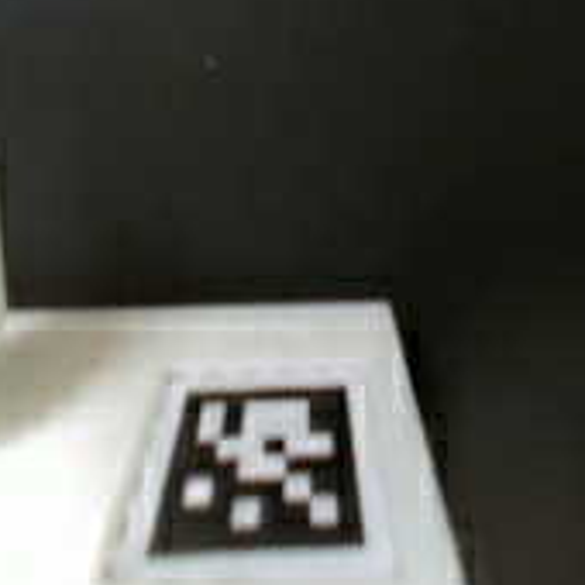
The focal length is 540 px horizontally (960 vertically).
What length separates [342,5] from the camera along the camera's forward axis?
80mm

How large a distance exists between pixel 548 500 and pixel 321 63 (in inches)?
2.23

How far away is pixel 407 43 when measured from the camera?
0.080 metres

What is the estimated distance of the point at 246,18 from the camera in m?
0.081

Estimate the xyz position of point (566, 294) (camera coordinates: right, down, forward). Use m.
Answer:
(0.044, 0.000, 0.086)

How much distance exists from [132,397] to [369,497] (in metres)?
0.033

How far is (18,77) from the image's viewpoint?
0.085 meters

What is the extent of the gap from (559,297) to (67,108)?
0.079 m

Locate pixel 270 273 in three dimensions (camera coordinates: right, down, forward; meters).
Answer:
(-0.004, -0.002, 0.088)

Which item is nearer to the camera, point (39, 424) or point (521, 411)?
point (39, 424)

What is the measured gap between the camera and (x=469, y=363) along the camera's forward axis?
0.088 metres

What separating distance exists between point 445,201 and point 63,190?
0.060 m

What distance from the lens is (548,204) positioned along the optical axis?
3.27 inches

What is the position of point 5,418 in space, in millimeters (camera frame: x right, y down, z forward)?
(-36, 9, 70)

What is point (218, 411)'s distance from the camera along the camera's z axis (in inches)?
2.73

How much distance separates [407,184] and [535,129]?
0.020m

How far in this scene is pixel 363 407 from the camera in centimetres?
6.9

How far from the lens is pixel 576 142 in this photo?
0.081 meters
